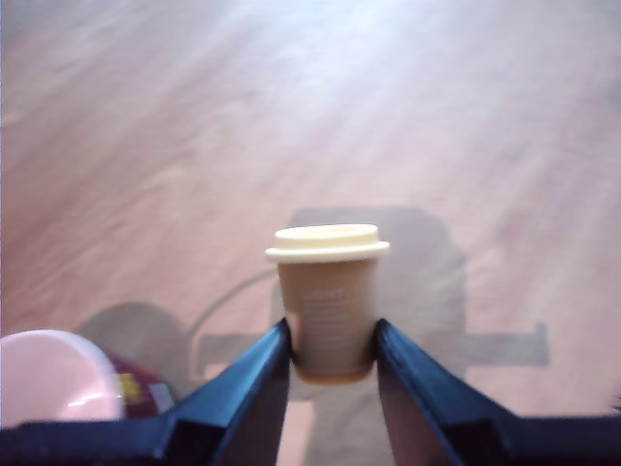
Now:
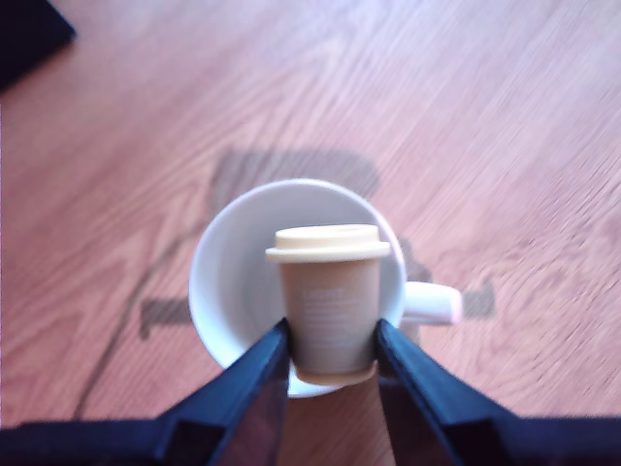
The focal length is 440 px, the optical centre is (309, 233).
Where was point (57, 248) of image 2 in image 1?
out of view
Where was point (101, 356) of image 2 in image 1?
out of view
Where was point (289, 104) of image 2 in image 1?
[127, 231]
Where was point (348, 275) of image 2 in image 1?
moved
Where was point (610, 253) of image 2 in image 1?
hidden
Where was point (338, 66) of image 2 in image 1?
[175, 193]
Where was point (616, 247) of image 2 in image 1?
hidden
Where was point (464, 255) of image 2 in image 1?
hidden
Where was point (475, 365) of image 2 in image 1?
out of view
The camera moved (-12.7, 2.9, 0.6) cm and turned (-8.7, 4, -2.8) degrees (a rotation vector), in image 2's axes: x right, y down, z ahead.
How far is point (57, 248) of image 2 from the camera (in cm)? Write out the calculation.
In image 1: out of view, so can't triangulate
Depth ≈ 25.4 cm
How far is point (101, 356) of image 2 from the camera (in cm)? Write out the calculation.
In image 1: out of view, so can't triangulate
Depth ≈ 23.8 cm
